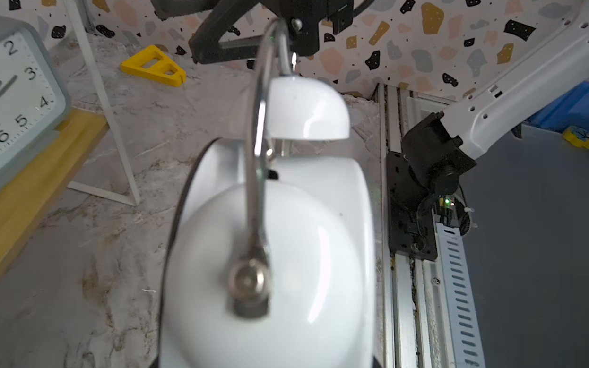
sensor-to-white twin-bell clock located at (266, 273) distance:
55 mm
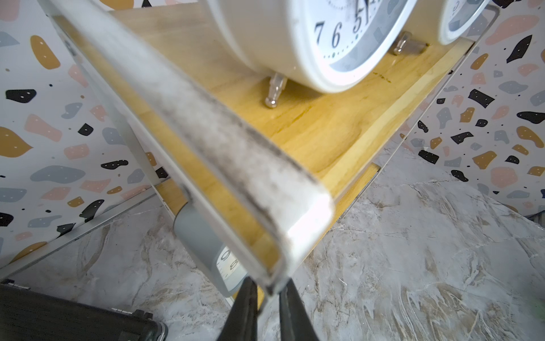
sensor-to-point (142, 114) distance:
72 mm
